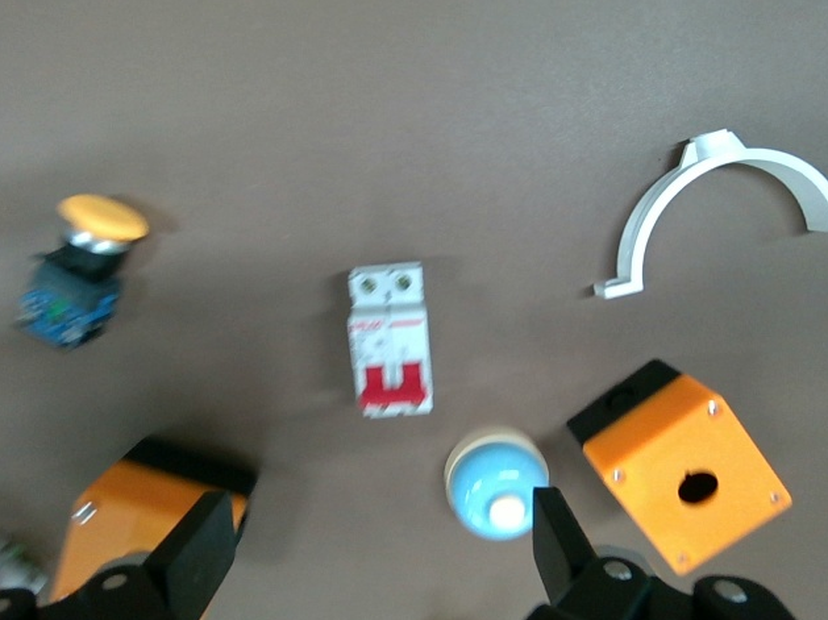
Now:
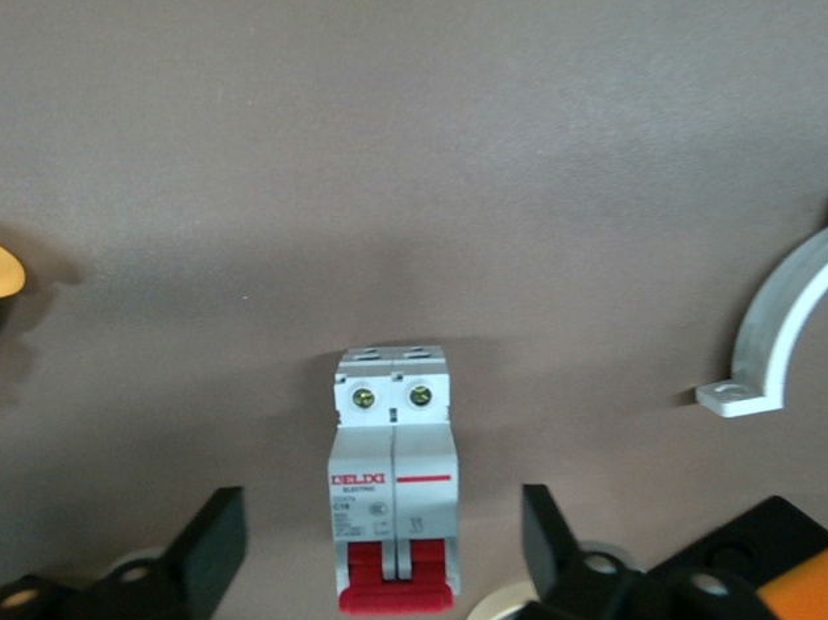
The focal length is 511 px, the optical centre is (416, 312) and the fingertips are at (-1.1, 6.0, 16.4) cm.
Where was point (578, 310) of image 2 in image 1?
[509, 235]
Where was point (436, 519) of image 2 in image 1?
[415, 347]
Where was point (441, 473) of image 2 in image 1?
[417, 317]
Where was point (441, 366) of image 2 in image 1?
[418, 265]
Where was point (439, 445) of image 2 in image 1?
[415, 306]
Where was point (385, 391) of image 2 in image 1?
[383, 280]
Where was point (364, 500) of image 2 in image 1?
[372, 338]
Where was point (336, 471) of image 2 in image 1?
[353, 322]
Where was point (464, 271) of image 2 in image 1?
[431, 211]
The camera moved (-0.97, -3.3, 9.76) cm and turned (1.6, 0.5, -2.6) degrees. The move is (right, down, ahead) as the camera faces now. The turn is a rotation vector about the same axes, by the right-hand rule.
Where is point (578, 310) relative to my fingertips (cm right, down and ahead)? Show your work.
In image 1: (509, 235)
Lens distortion: small
With the camera's turn undone = (509, 235) rotated by (-1.6, -0.5, 2.6) degrees = (507, 254)
Shift in x = 507 − 578 = -71 px
Pixels from centre = 507 − 416 = 91 px
Depth = (focal length × move right − pixels from centre × move ahead) ÷ shift = (511 × (-0.97) − 91 × 9.76) ÷ (-71) = (-495.67 − 888.16) ÷ (-71) = -1383.83 ÷ (-71) = 19.5 cm
Right of the camera = (x − centre x) × depth ÷ focal length = (578 − 416) × 19.5 ÷ 511 = 6.2 cm
Down from the camera = (y − centre y) × depth ÷ focal length = (310 − 312) × 19.5 ÷ 511 = -0.1 cm
Offset = (right, down, depth) − fingertips = (6.2, -0.1, 19.5) − (-1.1, 6.0, 16.4) = (7.3, -6.1, 3.1) cm
Would closing now pinch that exact spot? no
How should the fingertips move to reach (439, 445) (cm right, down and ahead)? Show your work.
In image 1: (415, 306)
Lens distortion: small
With the camera's turn undone = (415, 306) rotated by (-1.6, -0.5, 2.6) degrees = (410, 320)
Shift in y = 320 − 445 = -125 px
Pixels from centre = 320 − 312 = 8 px
Depth = (focal length × move down − pixels from centre × move ahead) ÷ shift = (511 × (-3.3) − 8 × 9.76) ÷ (-125) = (-1686.3 − 78.08) ÷ (-125) = -1764.38 ÷ (-125) = 14.1 cm
Right of the camera = (x − centre x) × depth ÷ focal length = (439 − 416) × 14.1 ÷ 511 = 0.6 cm
Down from the camera = (y − centre y) × depth ÷ focal length = (445 − 312) × 14.1 ÷ 511 = 3.7 cm
Offset = (right, down, depth) − fingertips = (0.6, 3.7, 14.1) − (-1.1, 6.0, 16.4) = (1.7, -2.3, -2.3) cm
Would closing now pinch that exact spot? no
